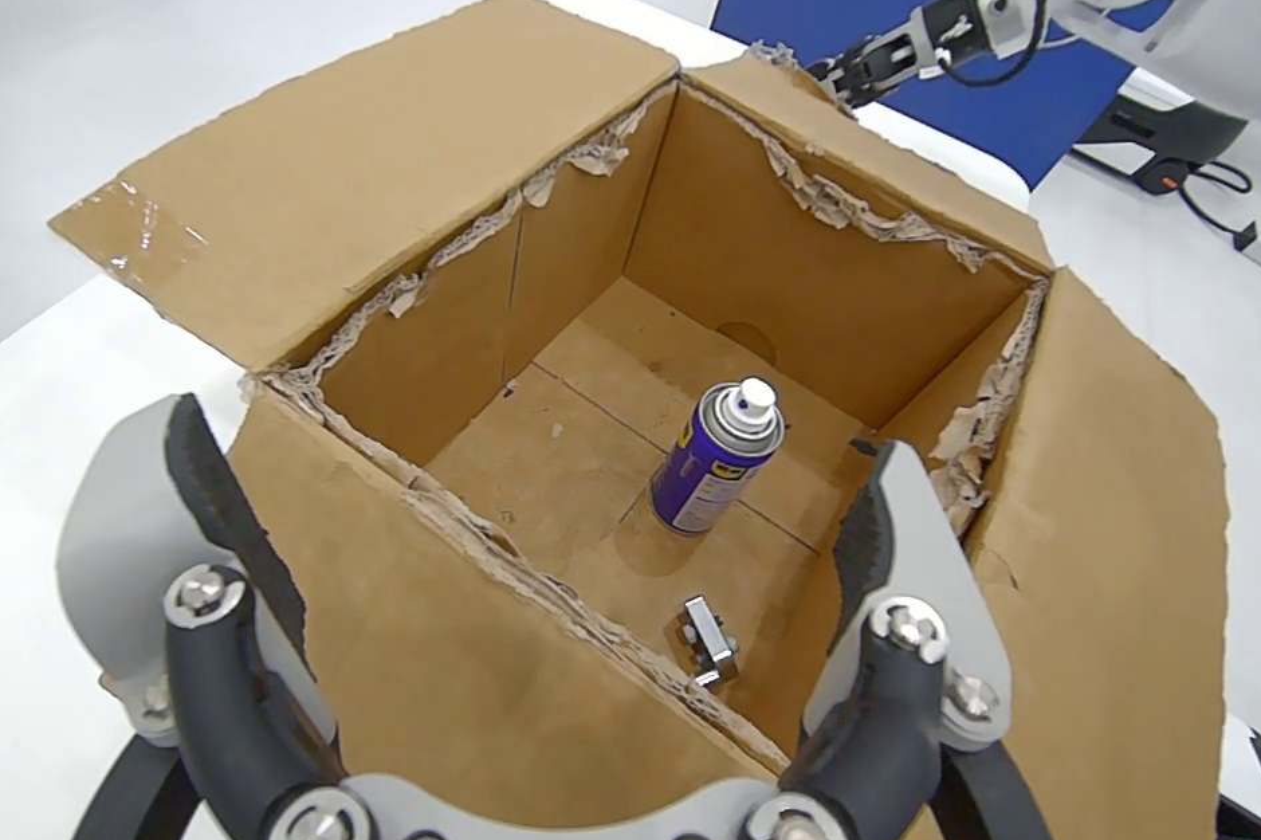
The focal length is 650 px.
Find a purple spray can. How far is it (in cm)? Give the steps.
Position in the image: (717, 471)
Edges: (686, 427), (749, 482)
Span in pixels = √((749 - 686)² + (482 - 427)²) = 84 px
True span ≈ 4.1 cm
Depth = focal length · true span / span in pixels = 650 · 4.1 / 84 = 31.7 cm
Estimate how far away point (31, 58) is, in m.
1.611
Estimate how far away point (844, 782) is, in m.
0.066
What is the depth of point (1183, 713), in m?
0.209
